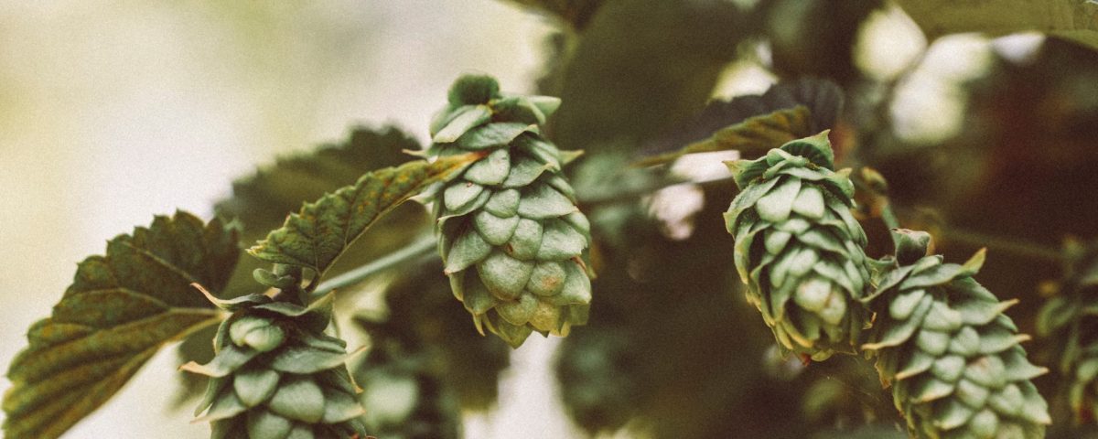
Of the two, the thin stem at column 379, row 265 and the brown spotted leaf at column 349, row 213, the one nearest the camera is the brown spotted leaf.
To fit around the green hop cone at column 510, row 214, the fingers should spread 0.021 m.
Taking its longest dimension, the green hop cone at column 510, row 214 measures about 0.040 m.
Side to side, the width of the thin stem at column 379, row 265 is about 0.002 m.
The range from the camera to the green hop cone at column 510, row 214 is 0.204 m.
